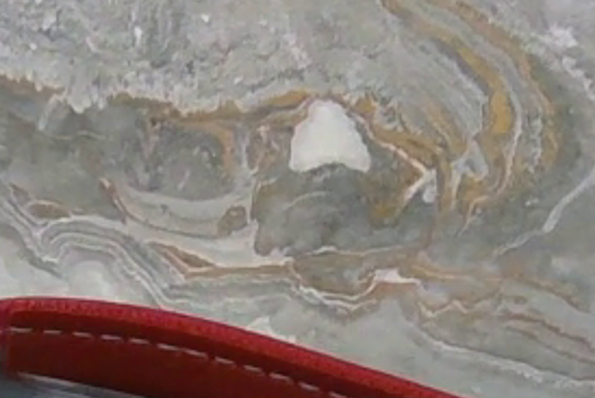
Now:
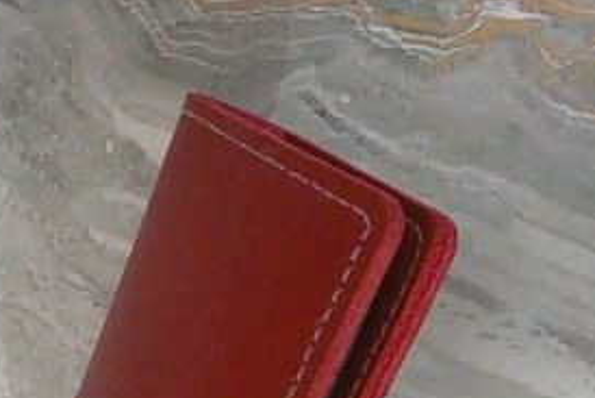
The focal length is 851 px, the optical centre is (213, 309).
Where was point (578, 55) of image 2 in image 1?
[443, 307]
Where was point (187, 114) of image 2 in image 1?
hidden
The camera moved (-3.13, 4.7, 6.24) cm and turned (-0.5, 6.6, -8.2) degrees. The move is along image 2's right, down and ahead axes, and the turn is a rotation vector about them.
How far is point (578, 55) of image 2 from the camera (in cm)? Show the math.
In image 1: (443, 307)
Lens distortion: small
Corrected for the turn = (443, 307) rotated by (0.5, -6.6, 8.2) degrees = (339, 325)
Disparity in y = 325 - 55 = 270 px
Pixels from centre = 325 - 309 = 16 px
Depth = (focal length * move down - pixels from centre * move ahead) / disparity = (851 * 4.7 - 16 * 6.24) / 270 = (3999.7 - 99.84) / 270 = 3899.86 / 270 = 14.4 cm
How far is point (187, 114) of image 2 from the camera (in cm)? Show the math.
In image 1: hidden, so can't triangulate
Estimated depth ~ 15.0 cm
